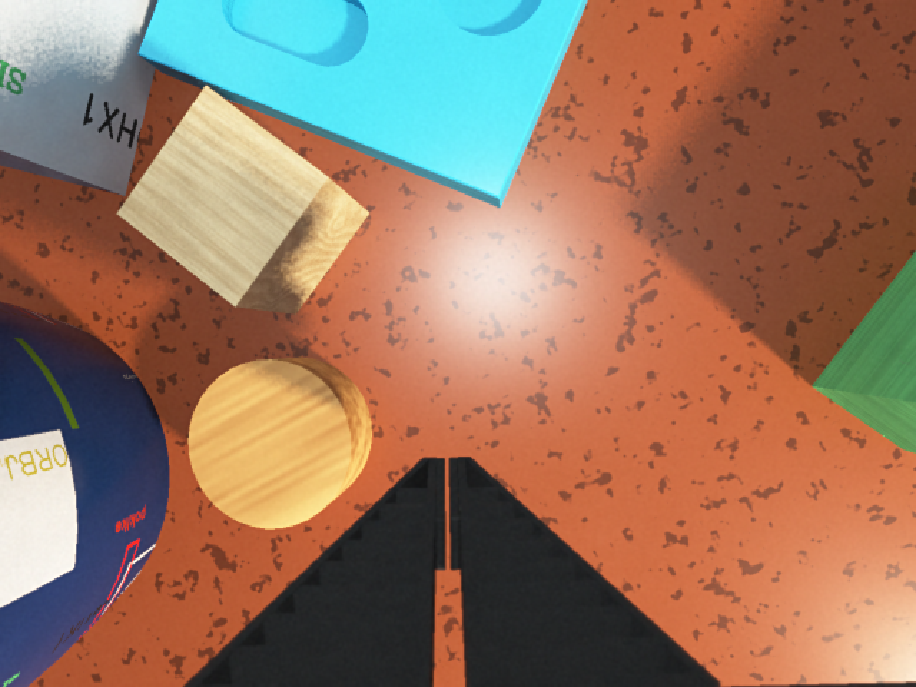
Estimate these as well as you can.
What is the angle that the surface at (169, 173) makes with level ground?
0°
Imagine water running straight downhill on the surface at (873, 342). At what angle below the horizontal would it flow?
90°
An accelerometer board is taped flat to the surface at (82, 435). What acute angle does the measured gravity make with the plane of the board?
7°
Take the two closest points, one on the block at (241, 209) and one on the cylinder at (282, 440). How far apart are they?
1.5 centimeters
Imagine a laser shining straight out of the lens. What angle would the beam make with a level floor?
84°
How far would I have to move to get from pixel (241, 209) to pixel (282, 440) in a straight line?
6.7 centimeters
